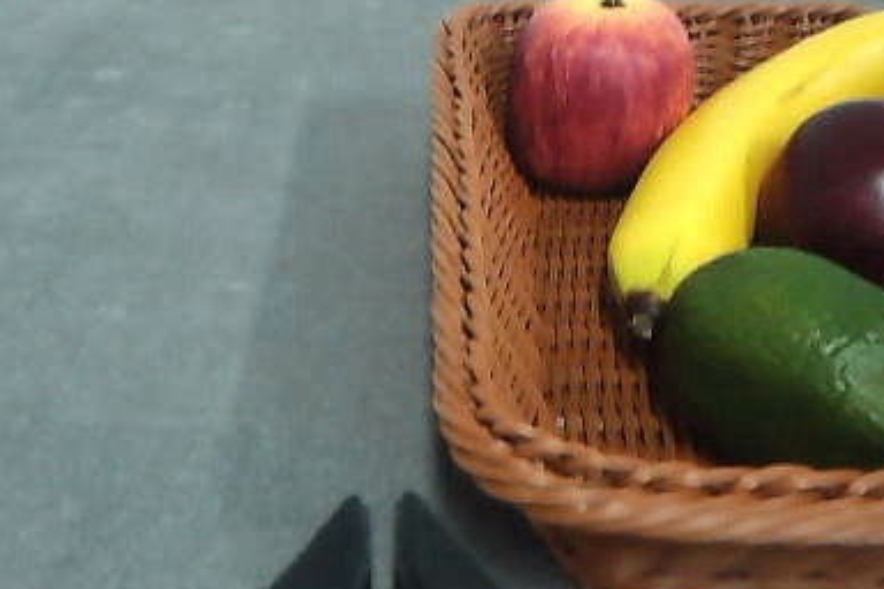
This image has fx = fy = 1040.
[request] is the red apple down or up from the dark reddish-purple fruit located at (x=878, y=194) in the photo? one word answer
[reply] up
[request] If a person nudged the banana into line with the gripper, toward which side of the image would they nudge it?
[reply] left
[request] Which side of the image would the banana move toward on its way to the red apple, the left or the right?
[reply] left
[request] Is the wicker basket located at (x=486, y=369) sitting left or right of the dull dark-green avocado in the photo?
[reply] left
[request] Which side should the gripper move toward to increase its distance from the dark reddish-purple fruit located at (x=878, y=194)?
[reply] left
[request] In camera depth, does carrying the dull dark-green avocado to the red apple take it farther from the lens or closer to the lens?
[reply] farther
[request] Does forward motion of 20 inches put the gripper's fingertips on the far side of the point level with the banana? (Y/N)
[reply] Y
